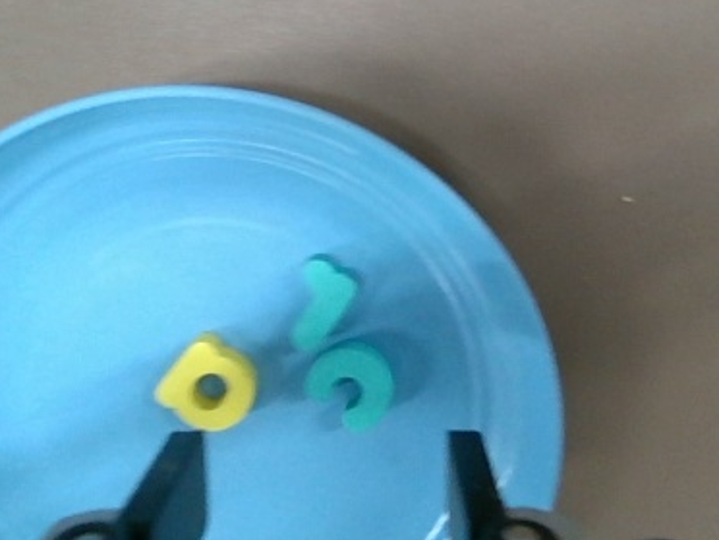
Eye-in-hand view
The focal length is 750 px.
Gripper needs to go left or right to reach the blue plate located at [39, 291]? I'm going with left.
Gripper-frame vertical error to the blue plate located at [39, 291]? Shift 2.7 cm up.
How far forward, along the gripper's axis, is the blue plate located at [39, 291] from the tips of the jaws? Looks like 5.5 cm.
